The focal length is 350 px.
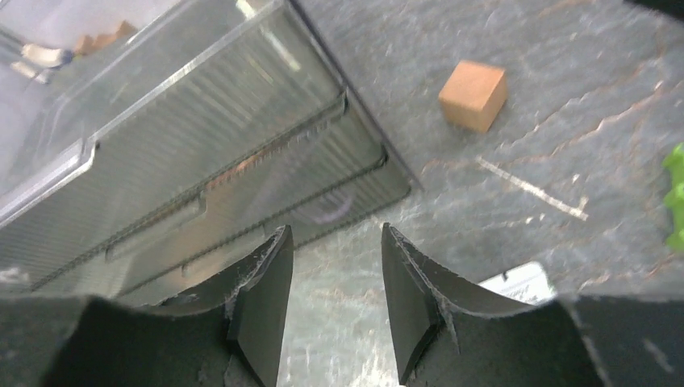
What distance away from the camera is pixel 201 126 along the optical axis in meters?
0.14

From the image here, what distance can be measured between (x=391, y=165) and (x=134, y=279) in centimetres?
18.2

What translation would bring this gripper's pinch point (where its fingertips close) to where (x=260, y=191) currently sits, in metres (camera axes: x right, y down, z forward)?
(-0.040, -0.018, 0.035)

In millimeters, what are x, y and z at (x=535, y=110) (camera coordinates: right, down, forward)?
(124, -54, 220)

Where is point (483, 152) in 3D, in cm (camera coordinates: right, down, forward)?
(9.3, -2.7, 22.5)

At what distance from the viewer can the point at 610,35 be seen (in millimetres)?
216

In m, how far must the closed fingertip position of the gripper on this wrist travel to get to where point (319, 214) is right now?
0.07

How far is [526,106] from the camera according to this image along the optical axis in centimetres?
22.3

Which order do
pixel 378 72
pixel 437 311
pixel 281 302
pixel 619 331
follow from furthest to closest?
pixel 378 72, pixel 281 302, pixel 437 311, pixel 619 331

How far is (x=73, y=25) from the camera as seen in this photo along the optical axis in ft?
1.93

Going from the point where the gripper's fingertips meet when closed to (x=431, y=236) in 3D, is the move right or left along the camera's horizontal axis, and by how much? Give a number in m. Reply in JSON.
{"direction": "right", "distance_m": 0.059}

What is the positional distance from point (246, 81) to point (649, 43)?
0.23 m

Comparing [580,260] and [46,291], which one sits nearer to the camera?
[580,260]

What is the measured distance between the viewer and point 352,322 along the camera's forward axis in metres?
0.22

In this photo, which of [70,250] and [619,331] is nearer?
[619,331]

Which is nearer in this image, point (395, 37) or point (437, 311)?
point (437, 311)

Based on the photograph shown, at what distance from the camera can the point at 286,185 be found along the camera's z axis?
18.6 cm

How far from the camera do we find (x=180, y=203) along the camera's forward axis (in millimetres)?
174

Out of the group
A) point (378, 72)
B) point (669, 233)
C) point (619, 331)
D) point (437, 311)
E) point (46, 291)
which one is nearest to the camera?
point (619, 331)

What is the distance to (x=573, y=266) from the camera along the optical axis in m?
0.18

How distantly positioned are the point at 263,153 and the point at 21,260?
135 millimetres

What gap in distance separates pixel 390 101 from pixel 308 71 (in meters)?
0.15

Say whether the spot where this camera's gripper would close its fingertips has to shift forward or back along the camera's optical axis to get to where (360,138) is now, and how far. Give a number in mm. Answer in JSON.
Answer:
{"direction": "forward", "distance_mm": 23}

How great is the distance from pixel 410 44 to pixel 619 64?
0.14 metres

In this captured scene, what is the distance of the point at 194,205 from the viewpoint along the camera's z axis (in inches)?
6.99

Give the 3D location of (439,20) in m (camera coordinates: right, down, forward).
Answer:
(0.080, -0.141, 0.280)
